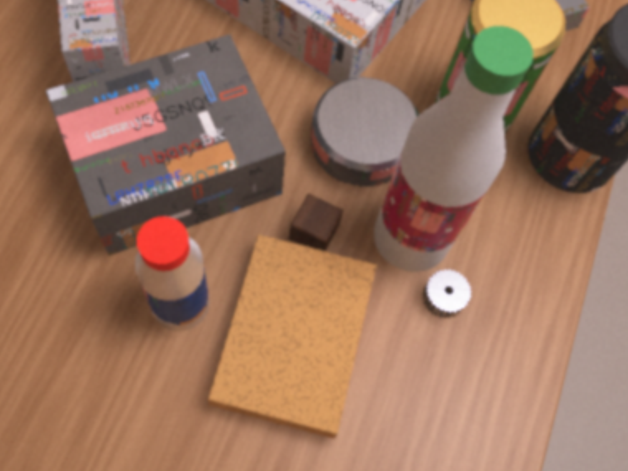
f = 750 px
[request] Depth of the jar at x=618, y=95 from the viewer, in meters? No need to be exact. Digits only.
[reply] 0.49
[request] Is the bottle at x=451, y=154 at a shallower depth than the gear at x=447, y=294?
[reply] Yes
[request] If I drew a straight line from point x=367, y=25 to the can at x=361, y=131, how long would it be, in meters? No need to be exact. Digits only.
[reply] 0.08
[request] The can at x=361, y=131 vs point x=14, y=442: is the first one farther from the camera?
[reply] Yes
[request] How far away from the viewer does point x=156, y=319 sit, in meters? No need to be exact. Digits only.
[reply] 0.54
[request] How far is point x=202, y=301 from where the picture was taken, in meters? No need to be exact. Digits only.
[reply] 0.51
